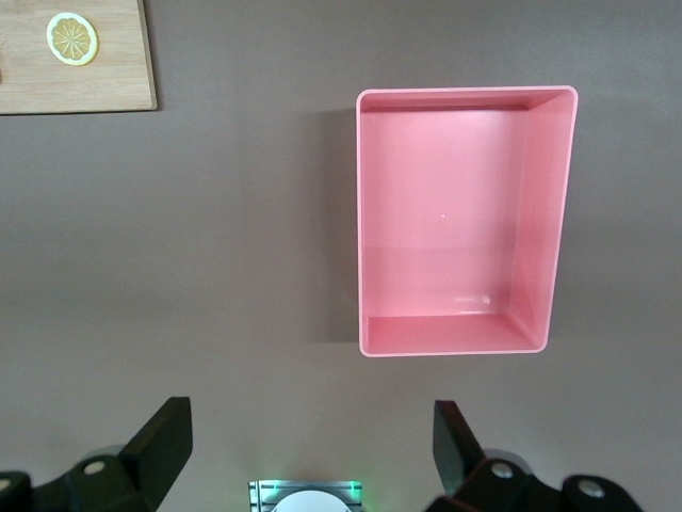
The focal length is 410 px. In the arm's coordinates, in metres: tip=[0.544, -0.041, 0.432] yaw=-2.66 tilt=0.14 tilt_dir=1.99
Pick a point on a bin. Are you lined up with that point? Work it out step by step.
Bin: pixel (545, 213)
Going straight down, the gripper lands at: (335, 222)
Error right in the picture ≈ 0.262 m
Error up in the picture ≈ 0.020 m
Picture right, in the arm's axes = (cos(yaw), sin(yaw)) = (cos(-2.66), sin(-2.66)) = (-0.886, -0.463)
Picture up, in the arm's axes = (-sin(yaw), cos(yaw)) = (0.463, -0.886)
Move = error right × picture right + error up × picture up = 0.262 × (-0.886, -0.463) + 0.020 × (0.463, -0.886) = (-0.223, -0.139) m
Goal = tip + move = (0.544, -0.041) + (-0.223, -0.139) = (0.321, -0.180) m
Distance to move = √((-0.223)² + (-0.139)²) = 0.263 m
Lined up (within 0.02 m)? 0.263 ≥ 0.02, so no
